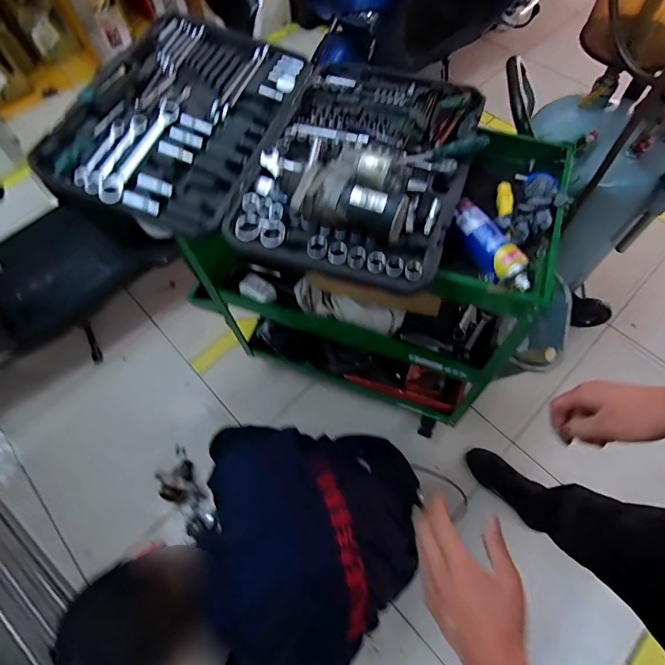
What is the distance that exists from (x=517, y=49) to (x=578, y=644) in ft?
8.365

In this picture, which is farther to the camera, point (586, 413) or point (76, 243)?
point (76, 243)

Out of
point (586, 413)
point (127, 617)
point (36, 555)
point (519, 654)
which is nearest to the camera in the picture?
point (519, 654)

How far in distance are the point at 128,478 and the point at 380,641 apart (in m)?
0.917

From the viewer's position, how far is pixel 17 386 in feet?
4.612

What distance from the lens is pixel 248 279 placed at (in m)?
1.030

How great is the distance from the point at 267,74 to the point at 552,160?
0.595 meters

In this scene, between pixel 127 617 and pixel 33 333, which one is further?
pixel 33 333

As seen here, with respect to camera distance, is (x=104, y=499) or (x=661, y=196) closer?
(x=661, y=196)

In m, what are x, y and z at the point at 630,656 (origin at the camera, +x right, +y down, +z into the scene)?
(0.767, 0.831, 1.124)

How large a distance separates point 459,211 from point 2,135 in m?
2.145

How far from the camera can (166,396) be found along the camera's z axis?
1.593 meters

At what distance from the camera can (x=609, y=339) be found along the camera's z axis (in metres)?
1.481

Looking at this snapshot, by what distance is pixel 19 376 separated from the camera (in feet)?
4.663

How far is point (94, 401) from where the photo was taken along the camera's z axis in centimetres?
148.6

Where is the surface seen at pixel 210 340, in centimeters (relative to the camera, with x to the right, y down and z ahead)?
(-50.3, 3.0, 173.5)

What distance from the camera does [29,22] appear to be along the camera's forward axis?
177.3 centimetres

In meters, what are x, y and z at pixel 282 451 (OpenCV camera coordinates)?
(-0.095, 0.226, 0.810)

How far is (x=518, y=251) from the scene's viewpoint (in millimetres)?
678

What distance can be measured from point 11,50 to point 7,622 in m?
2.096

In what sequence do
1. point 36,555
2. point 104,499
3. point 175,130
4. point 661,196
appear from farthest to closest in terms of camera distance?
1. point 104,499
2. point 36,555
3. point 661,196
4. point 175,130

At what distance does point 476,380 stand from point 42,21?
241.1 cm

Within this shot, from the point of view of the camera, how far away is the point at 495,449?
1.389m
